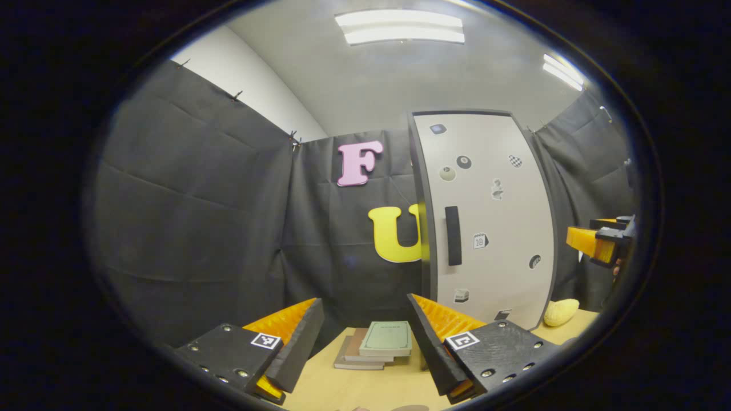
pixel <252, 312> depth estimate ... 63.4 cm.
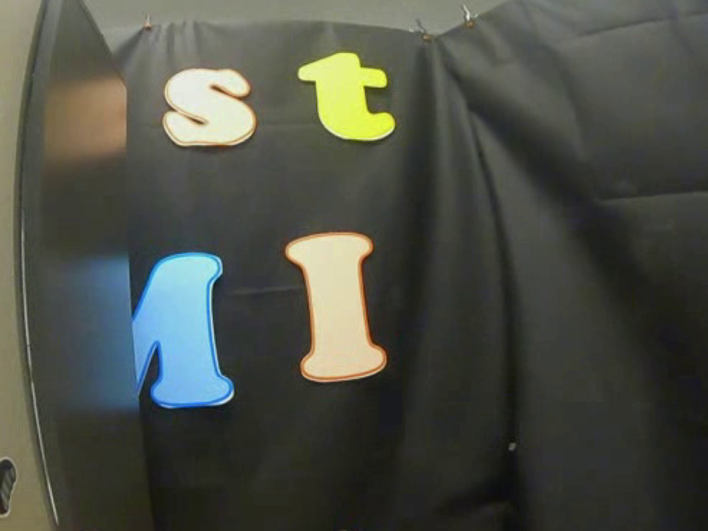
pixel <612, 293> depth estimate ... 70.1 cm.
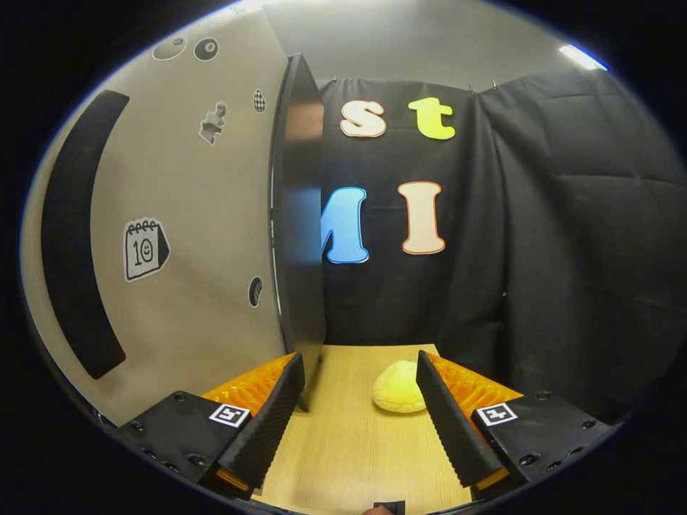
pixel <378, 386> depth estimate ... 46.0 cm.
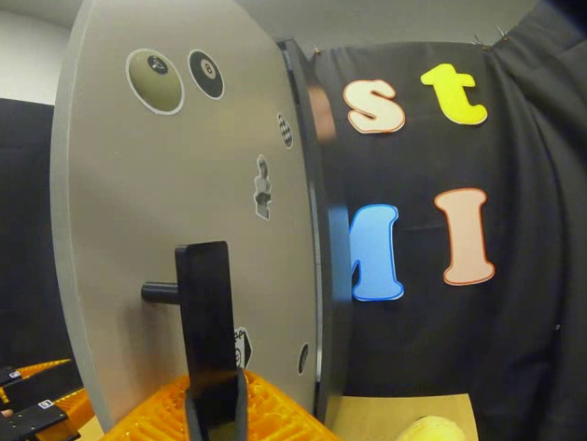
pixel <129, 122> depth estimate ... 11.0 cm.
